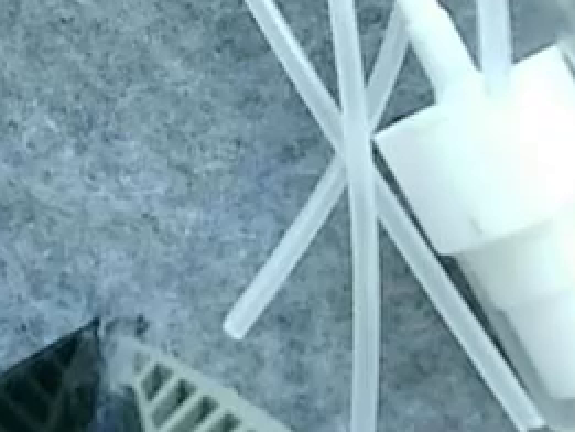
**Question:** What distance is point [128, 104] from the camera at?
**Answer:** Approx. 13.2 cm

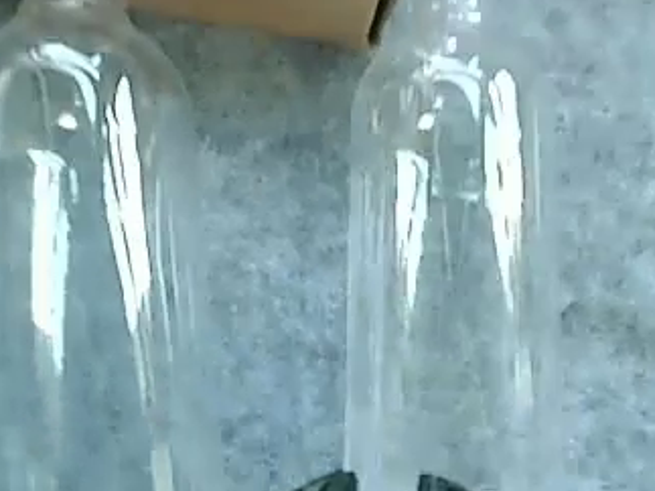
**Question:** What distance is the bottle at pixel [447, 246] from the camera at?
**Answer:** Approx. 20.1 cm

